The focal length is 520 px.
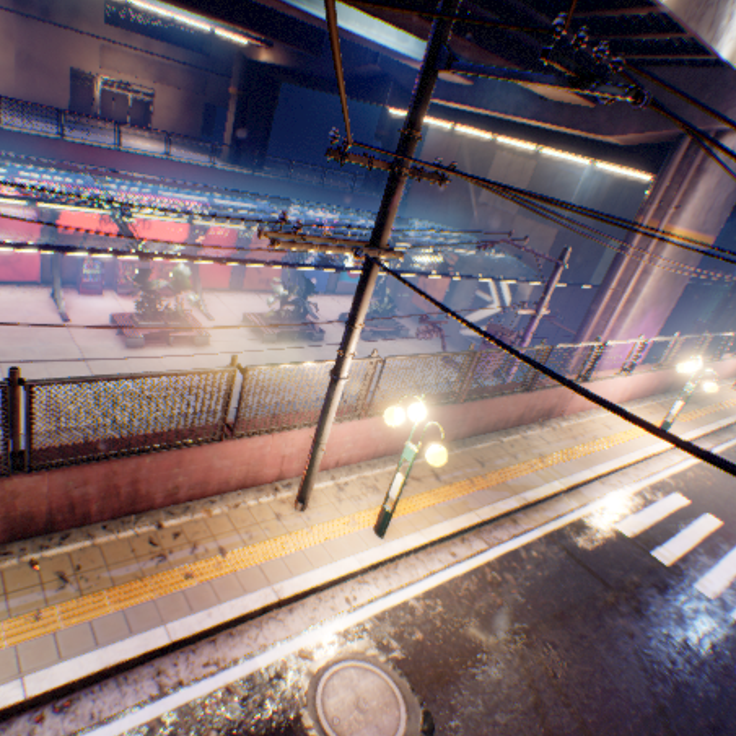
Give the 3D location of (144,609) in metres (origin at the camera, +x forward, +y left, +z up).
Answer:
(5.74, 2.56, -2.76)

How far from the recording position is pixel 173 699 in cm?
519

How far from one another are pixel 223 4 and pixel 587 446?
25059 millimetres

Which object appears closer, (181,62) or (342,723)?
(342,723)

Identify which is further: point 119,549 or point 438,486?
point 438,486

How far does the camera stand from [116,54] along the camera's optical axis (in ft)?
133

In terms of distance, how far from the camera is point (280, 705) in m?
5.47

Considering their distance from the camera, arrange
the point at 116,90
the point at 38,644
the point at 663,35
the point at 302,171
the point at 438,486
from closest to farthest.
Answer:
the point at 38,644
the point at 438,486
the point at 663,35
the point at 116,90
the point at 302,171

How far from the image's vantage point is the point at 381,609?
23.0 ft

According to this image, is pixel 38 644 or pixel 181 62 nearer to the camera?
pixel 38 644

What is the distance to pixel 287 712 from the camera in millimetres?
5435

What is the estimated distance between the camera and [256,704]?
541cm

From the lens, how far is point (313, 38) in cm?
2764

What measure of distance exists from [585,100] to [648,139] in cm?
236

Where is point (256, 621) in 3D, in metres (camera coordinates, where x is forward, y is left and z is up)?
(6.26, 1.39, -3.12)

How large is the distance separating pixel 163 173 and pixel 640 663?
1109 inches

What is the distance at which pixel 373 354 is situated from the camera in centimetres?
848

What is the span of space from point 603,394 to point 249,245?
23.3 m

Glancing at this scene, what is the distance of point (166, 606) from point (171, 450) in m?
1.93

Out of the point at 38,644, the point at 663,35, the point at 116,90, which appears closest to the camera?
the point at 38,644

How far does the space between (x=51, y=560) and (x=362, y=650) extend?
3.90 metres

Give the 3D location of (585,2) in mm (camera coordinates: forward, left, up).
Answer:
(13655, -5404, 9157)

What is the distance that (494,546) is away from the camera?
892 cm
